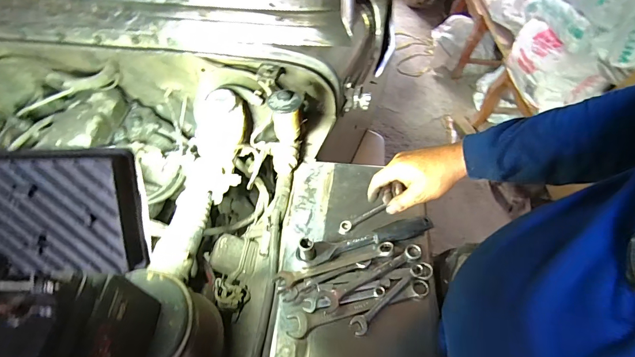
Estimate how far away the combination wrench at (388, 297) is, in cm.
52.5
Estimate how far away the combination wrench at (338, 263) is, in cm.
55.5
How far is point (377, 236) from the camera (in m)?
0.563
